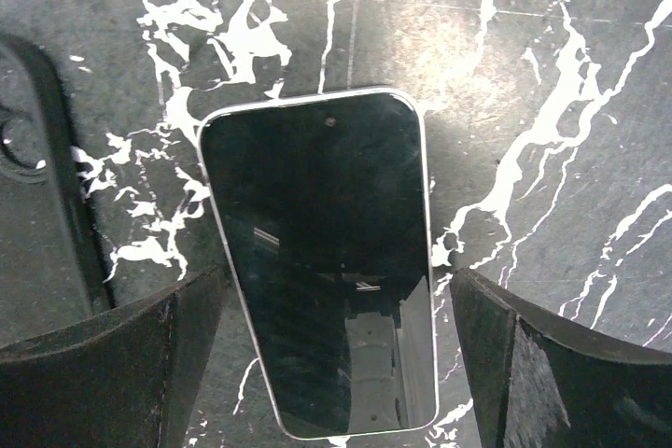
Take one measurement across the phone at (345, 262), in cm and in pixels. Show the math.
Real size ≈ 7.1 cm
Endpoints: (233, 275), (429, 254)
Size in pixels = sqrt((429 - 233)^2 + (275 - 254)^2) = 197 px
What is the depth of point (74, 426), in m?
0.069
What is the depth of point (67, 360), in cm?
6.8
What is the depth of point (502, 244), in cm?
15.3
